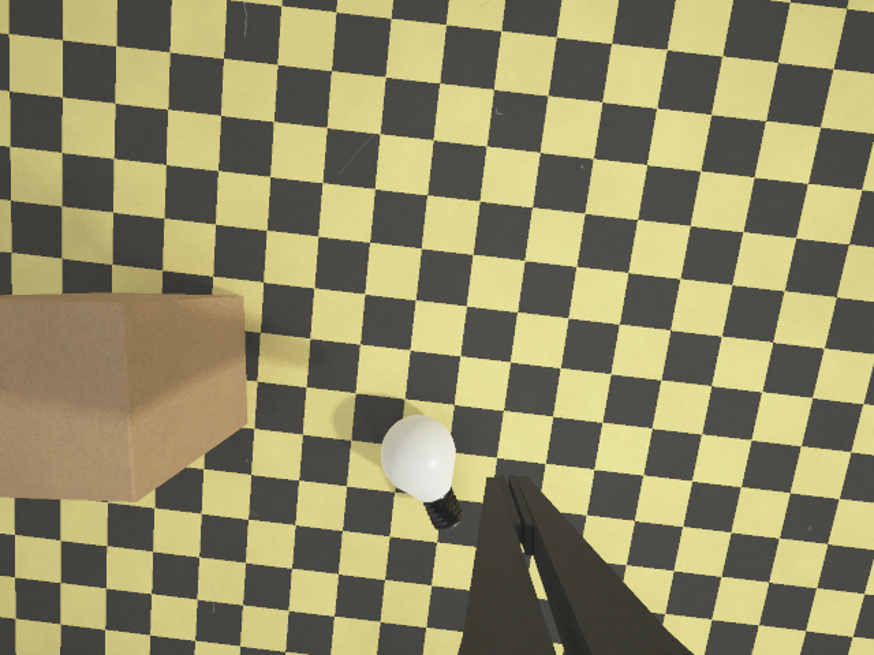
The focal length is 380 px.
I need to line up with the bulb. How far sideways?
left by 2.9 cm
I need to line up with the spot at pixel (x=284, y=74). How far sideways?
left by 10.0 cm
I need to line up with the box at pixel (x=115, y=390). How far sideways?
left by 13.2 cm
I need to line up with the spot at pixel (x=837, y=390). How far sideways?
right by 19.0 cm
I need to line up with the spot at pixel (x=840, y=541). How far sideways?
right by 20.1 cm
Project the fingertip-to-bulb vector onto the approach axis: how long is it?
4.4 cm
